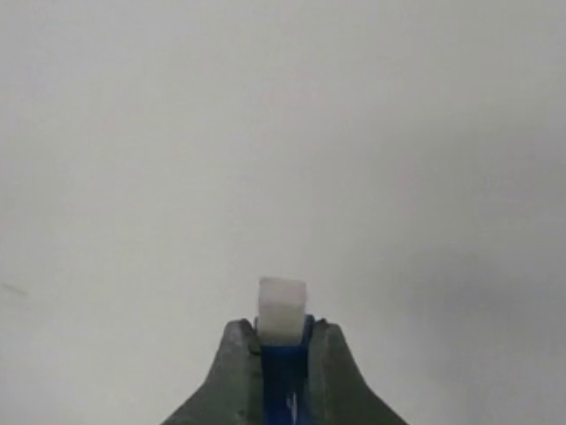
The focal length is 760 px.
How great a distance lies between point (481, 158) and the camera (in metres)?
0.256

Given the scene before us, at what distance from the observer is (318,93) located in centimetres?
28.4

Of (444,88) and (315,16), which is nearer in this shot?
(444,88)

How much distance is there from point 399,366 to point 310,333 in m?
0.131

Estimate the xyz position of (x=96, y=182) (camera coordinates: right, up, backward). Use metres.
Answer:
(-0.078, 0.012, -0.317)

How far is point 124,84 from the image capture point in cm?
32.0

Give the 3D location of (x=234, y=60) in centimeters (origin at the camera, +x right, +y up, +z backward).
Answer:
(-1.9, 5.9, -30.0)

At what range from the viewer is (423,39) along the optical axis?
27.2 centimetres

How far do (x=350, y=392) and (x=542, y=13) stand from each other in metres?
0.195

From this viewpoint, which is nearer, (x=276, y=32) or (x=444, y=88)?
(x=444, y=88)

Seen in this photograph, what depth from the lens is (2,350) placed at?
1.058 ft

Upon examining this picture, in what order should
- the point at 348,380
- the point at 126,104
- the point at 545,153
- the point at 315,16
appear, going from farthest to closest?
the point at 126,104
the point at 315,16
the point at 545,153
the point at 348,380

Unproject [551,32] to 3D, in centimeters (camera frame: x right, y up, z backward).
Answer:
(9.0, 6.0, -25.4)

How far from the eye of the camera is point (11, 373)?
318 mm

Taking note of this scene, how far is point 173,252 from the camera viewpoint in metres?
0.297

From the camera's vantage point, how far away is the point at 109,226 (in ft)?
1.020

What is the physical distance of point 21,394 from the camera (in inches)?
12.38

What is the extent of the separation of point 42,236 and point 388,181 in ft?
0.498

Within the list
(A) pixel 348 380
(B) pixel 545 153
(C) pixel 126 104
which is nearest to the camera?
(A) pixel 348 380

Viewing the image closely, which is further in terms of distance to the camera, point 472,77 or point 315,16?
point 315,16

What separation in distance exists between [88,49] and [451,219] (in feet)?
0.573

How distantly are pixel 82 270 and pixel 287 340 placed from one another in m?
0.202

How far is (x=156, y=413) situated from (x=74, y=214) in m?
0.091
